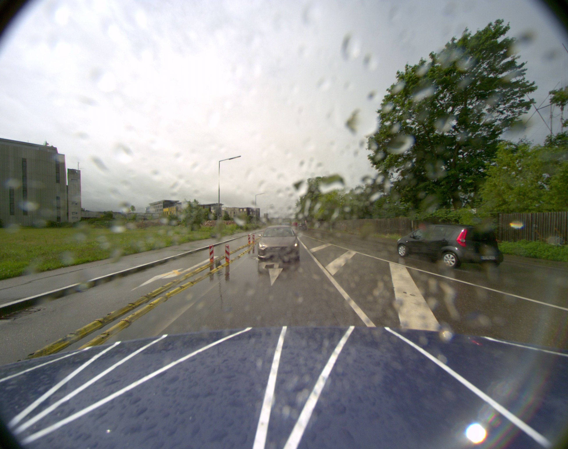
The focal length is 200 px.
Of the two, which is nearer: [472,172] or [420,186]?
[472,172]

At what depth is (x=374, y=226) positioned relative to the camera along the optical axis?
23.3m

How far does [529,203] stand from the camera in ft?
32.7

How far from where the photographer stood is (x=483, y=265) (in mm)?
5874

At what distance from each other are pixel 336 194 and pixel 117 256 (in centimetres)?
3505

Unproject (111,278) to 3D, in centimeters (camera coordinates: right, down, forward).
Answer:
(-527, 158, 606)

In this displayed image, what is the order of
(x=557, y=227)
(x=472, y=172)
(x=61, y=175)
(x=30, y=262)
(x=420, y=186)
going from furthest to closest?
(x=61, y=175)
(x=420, y=186)
(x=472, y=172)
(x=557, y=227)
(x=30, y=262)

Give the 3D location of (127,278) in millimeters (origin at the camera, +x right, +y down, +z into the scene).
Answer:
(-5140, 1705, 6518)

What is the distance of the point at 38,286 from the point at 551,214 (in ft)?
65.3

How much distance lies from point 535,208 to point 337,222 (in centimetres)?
2702

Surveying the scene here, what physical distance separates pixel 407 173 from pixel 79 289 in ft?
111

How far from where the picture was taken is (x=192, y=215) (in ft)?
109

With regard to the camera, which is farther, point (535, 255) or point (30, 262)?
point (535, 255)

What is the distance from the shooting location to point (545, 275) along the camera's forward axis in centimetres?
686

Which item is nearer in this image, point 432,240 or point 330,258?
point 432,240

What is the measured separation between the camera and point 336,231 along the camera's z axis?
1401 inches

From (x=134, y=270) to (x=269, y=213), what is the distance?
63.3 metres

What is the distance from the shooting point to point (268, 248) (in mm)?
7880

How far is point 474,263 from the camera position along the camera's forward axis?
6176mm

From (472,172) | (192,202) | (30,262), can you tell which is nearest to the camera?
(30,262)

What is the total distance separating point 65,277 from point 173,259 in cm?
349

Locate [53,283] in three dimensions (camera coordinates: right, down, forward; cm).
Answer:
(-633, 154, 546)

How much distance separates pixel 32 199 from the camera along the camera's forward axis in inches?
2343
